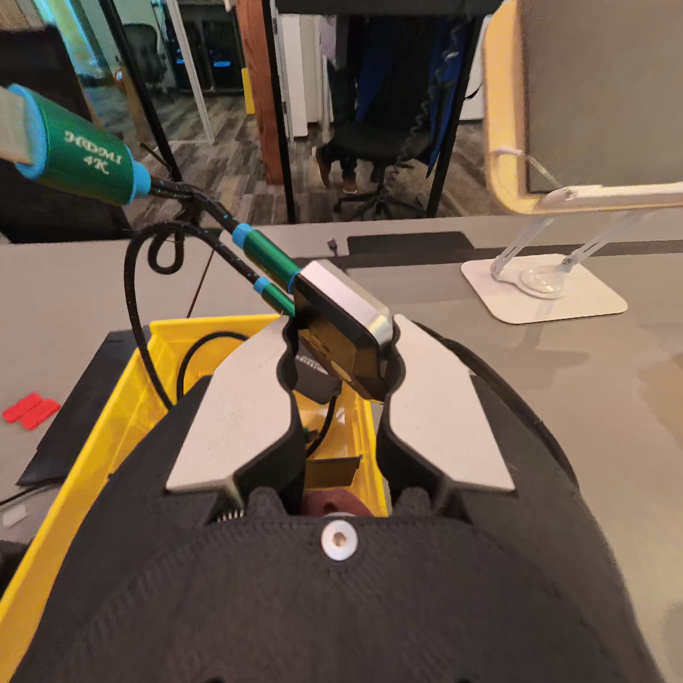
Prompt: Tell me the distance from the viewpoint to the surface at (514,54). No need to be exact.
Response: Roughly 32 cm.

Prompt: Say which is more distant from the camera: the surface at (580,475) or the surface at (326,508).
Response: The surface at (580,475) is the farther one.

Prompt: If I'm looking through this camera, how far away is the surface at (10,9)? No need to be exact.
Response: About 204 cm.

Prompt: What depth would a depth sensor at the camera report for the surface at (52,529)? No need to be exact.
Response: About 18 cm from the camera.

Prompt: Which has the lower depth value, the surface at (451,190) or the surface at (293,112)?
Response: Pretty sure it's the surface at (451,190).

